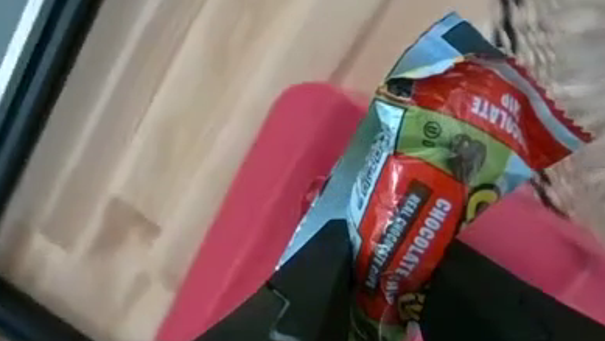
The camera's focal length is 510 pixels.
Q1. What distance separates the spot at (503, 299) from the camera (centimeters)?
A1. Around 6.9cm.

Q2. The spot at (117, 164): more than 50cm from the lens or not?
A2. No

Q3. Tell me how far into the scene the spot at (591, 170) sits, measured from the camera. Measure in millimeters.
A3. The depth is 247mm.

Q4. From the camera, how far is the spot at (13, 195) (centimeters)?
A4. I'd say 33.8cm.

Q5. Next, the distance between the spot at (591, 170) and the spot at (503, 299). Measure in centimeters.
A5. Approximately 21.6cm.

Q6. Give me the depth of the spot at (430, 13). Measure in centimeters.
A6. The depth is 25.2cm.

